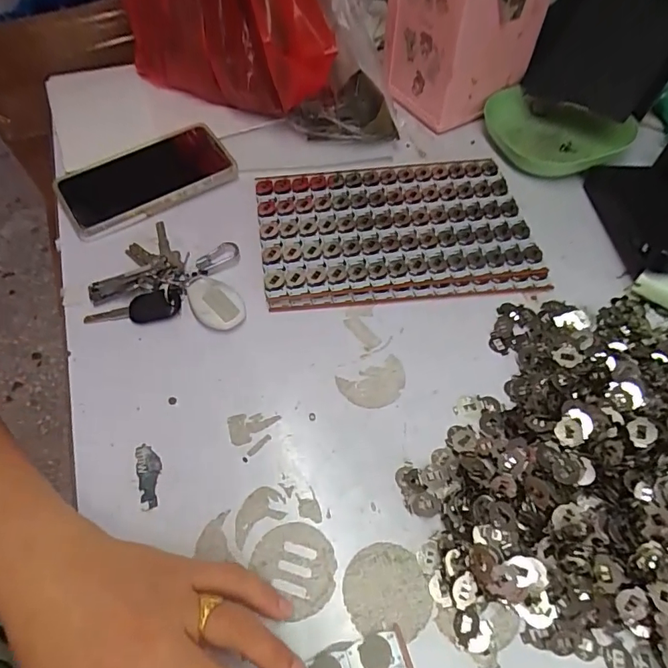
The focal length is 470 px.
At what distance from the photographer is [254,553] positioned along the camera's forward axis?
0.299 m

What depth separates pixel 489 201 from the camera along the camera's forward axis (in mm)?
456

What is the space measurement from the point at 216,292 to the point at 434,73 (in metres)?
0.318

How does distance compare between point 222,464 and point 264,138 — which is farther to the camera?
point 264,138

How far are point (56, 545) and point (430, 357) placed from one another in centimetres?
27.7

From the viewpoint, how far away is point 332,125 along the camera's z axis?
47.5 centimetres

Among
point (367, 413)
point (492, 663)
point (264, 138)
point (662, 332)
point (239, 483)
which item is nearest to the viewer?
point (492, 663)

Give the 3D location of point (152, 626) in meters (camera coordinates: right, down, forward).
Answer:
(-0.091, 0.147, 0.236)

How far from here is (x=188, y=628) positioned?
0.796 ft

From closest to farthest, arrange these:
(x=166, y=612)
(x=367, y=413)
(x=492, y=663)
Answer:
1. (x=166, y=612)
2. (x=492, y=663)
3. (x=367, y=413)

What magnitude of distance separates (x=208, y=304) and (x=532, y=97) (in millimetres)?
421

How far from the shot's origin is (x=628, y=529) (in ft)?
0.916

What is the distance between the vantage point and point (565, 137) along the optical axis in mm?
506

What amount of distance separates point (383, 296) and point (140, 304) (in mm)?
206

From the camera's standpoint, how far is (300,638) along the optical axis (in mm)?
274

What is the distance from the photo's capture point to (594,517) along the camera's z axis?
0.943 ft

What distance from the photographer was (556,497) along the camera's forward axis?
0.291 m

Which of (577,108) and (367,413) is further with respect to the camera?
(577,108)

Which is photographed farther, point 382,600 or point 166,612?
point 382,600

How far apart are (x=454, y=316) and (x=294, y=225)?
16.8cm

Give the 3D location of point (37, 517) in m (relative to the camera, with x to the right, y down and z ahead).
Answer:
(-0.168, 0.104, 0.265)

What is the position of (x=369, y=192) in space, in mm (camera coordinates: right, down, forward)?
(35, -139, 460)

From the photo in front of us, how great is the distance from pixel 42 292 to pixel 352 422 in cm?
140.3
